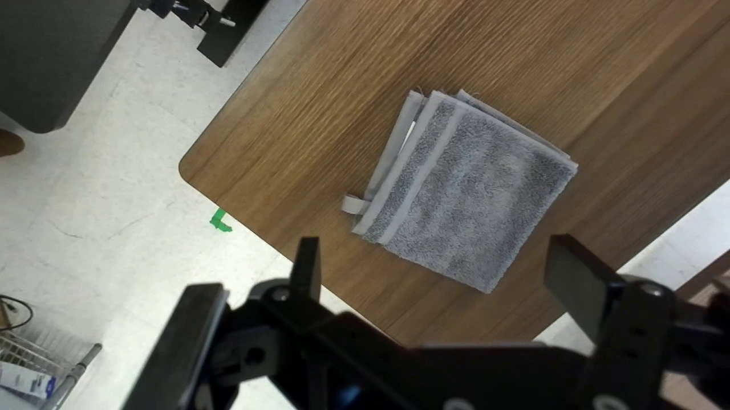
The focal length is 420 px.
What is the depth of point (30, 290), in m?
1.240
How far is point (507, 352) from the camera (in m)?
0.092
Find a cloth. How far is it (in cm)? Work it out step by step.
Position in the image: (475, 181)
Edges: (415, 262), (508, 118)
Apparent size = sqrt((508 - 415)^2 + (262 - 118)^2) = 171 px
Real size ≈ 18.3 cm
Distance = focal length * real size / apparent size = 420 * 18.3 / 171 = 44.9 cm
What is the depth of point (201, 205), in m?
1.151
